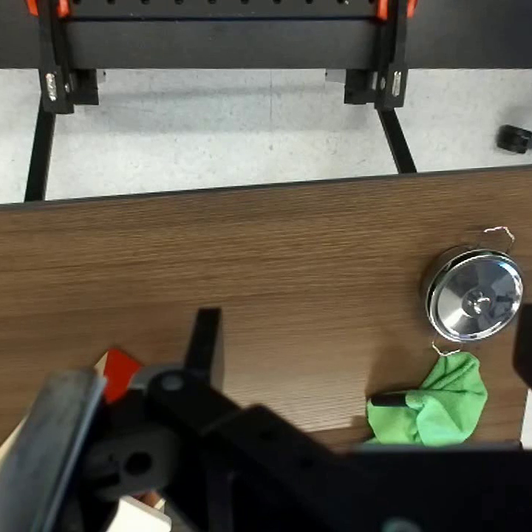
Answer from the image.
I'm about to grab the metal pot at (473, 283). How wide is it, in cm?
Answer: 9.9 centimetres
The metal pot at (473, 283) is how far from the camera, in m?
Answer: 0.535 metres
